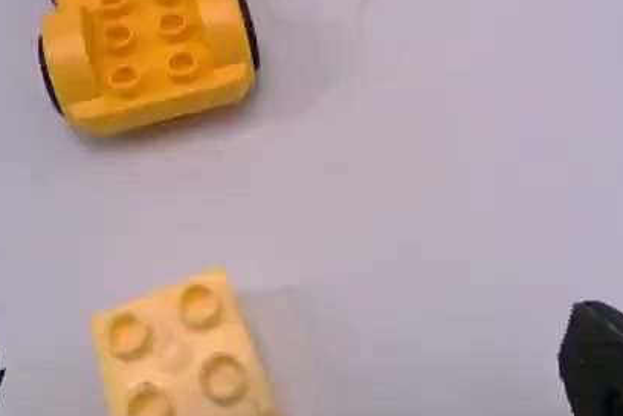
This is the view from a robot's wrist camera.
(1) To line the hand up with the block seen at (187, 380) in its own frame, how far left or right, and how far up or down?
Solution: 1.9 centimeters left, then 2.8 centimeters down
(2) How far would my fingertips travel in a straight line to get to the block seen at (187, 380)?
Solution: around 3.7 centimeters
